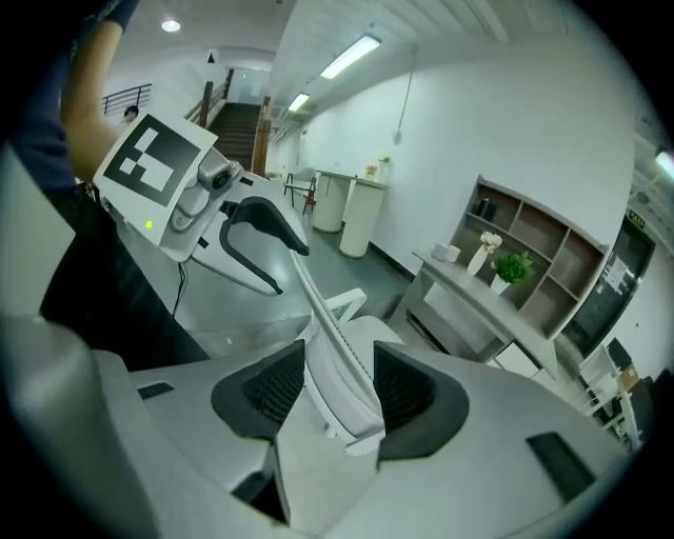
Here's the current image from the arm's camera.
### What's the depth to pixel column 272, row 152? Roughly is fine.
Measured from the camera, pixel column 272, row 152 is 474 cm away.

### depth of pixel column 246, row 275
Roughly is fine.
Measured from the camera, pixel column 246, row 275 is 14 cm away.

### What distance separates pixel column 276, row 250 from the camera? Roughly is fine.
From where the picture was taken, pixel column 276, row 250 is about 145 cm away.

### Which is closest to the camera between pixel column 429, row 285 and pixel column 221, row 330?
Looking at pixel column 429, row 285 and pixel column 221, row 330, the camera sits closer to pixel column 221, row 330.

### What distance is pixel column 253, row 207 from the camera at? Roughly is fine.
In this image, the depth of pixel column 253, row 207 is roughly 16 cm.

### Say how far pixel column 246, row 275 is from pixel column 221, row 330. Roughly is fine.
The straight-line distance between pixel column 246, row 275 and pixel column 221, row 330 is 80 cm.

